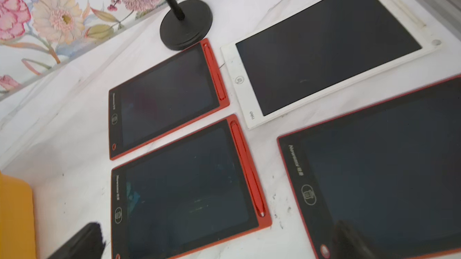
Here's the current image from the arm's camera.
If a scanner read the photo column by column starting from the left, which would it reach first: the white-framed tablet seen at (284, 63) or the writing tablet seen at (177, 92)?

The writing tablet.

Sideways bump of the writing tablet seen at (177, 92) with the gripper: trailing edge is right or left, camera view?

Right.

